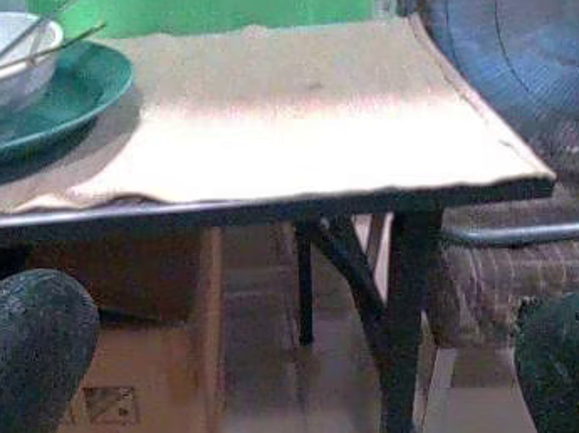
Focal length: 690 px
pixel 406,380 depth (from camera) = 0.57 m
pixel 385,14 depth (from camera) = 0.66 m
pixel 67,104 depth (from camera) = 0.48 m
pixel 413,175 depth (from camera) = 0.41 m
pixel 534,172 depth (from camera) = 0.41 m
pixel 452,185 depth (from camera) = 0.40 m
